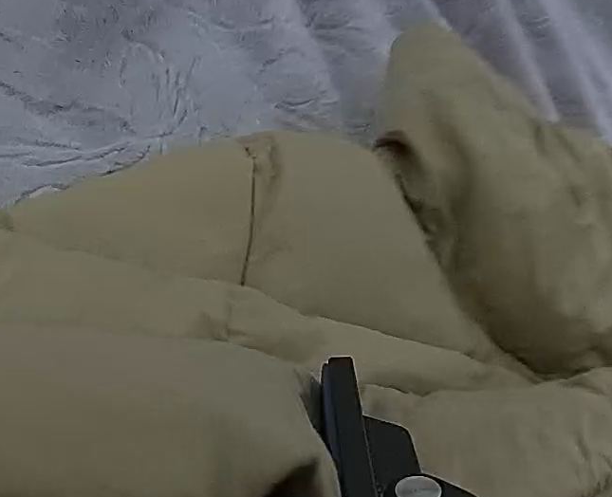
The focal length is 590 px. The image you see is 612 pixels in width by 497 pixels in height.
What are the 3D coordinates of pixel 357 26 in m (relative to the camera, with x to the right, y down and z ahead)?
(0.027, -0.118, 0.294)

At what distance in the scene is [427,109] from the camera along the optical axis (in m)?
0.222

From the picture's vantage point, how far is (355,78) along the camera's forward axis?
27.9 cm

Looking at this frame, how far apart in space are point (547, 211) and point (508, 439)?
109 millimetres

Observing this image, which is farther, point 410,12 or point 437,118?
point 410,12

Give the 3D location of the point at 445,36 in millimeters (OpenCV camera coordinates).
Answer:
(62, -93, 240)

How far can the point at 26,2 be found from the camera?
0.202 meters

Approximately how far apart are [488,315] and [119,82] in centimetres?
17.2

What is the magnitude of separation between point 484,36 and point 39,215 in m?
0.276

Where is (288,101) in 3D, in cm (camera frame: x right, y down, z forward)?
(-0.7, -6.5, 25.2)

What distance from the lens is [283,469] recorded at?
7.6 cm

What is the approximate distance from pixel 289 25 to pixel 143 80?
88 mm

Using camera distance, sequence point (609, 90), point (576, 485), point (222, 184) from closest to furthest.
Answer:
point (576, 485)
point (222, 184)
point (609, 90)

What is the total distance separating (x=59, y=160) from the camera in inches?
7.53

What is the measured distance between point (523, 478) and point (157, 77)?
7.58 inches

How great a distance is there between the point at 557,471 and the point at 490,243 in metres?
0.101

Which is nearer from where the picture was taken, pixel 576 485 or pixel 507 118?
pixel 576 485

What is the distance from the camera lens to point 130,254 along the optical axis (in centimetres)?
15.9

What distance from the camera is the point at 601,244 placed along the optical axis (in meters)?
0.237

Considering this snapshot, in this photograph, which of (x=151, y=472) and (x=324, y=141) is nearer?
(x=151, y=472)

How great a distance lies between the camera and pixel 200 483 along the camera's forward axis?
7.0cm

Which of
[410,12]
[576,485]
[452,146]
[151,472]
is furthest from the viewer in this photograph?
[410,12]

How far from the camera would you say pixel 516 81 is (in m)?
0.325
